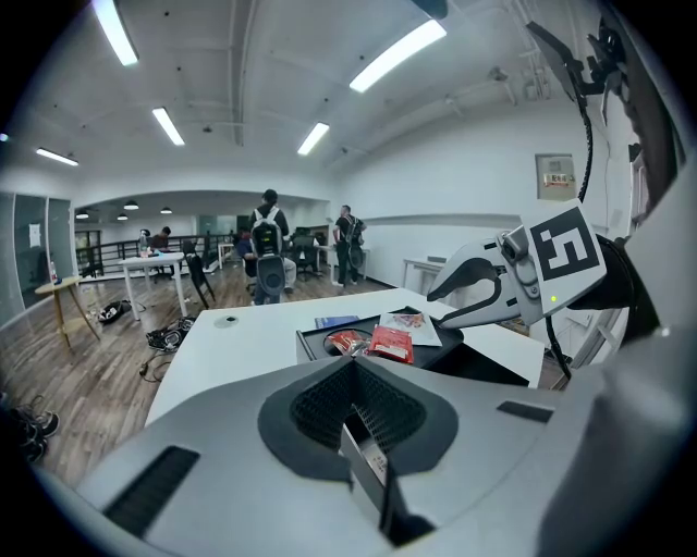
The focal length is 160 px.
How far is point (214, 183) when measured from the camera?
287.9 centimetres

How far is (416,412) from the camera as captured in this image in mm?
51

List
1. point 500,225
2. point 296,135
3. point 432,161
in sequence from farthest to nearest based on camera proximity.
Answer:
1. point 296,135
2. point 432,161
3. point 500,225

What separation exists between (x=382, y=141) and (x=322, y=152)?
1.543 m

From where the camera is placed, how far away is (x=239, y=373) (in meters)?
0.219

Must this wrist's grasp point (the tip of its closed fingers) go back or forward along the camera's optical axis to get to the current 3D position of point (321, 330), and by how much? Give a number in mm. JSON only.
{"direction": "forward", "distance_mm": 141}

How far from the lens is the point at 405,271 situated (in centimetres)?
237.2

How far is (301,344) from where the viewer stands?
206 millimetres

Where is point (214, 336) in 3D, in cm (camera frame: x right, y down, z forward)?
(-30.4, 13.4, 29.4)

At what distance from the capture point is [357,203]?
3784 mm

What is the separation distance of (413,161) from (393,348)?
10.454 ft

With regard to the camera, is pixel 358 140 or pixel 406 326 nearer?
pixel 406 326

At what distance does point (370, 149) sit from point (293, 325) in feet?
13.502

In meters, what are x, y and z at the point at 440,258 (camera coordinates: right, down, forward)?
(1.203, -0.247, 2.030)

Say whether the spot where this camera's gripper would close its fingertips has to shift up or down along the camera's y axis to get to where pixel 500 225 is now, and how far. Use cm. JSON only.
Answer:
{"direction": "up", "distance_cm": 67.8}

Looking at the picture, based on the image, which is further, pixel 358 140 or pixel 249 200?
pixel 249 200

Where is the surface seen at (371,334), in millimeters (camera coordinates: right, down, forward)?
(35, 93, 254)

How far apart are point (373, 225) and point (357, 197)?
0.905m

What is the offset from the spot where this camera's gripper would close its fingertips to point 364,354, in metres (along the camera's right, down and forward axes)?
(0.010, 0.046, 0.090)

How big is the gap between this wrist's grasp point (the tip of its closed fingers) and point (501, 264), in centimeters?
17.4

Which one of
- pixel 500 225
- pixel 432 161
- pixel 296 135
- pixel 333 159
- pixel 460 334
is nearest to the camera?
pixel 460 334

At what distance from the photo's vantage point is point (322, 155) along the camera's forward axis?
3608mm

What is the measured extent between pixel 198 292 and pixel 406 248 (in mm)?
3218

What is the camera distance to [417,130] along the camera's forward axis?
2.169 m

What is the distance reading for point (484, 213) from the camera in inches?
66.00

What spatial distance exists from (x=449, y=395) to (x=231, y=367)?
323 millimetres

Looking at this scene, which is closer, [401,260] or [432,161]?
[432,161]
